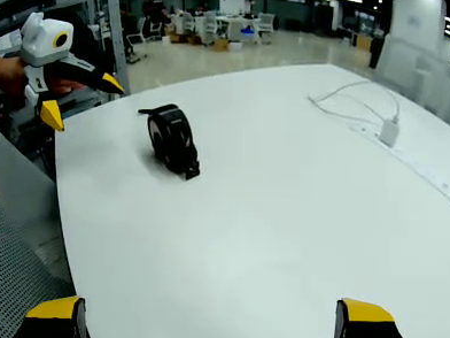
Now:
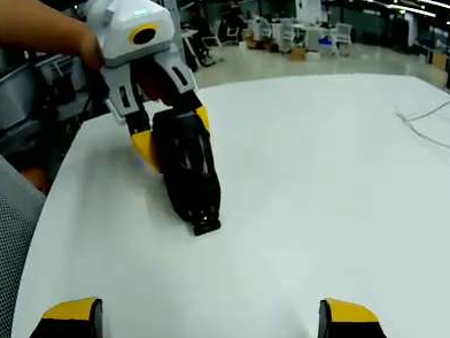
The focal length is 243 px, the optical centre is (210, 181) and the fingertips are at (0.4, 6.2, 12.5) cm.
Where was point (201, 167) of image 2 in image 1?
[186, 141]
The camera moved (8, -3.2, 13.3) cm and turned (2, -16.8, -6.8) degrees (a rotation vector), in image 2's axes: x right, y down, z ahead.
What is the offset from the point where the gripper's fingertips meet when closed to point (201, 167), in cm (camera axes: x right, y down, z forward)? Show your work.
Same point in image 1: (186, 141)
Lens distortion: small
With the camera's turn undone = (186, 141) rotated by (-2, 16.8, 6.8) degrees = (262, 151)
Parallax in x = 262 - 201 = 61 px
Pixels from centre = 262 - 210 = 52 px
Depth = (focal length * move right - pixels from centre * move ahead) / parallax = (243 * 8 - 52 * 13.3) / 61 = (1944 - 691.6) / 61 = 1252.4 / 61 = 20.5 cm
Right of the camera = (x - centre x) * depth / focal length = (201 - 210) * 20.5 / 243 = -0.8 cm
Down from the camera = (y - centre y) * depth / focal length = (167 - 181) * 20.5 / 243 = -1.2 cm
Offset = (right, down, depth) - fingertips = (-0.8, -1.2, 20.5) - (0.4, 6.2, 12.5) = (-1.2, -7.4, 8.0) cm
Between the fingers? no
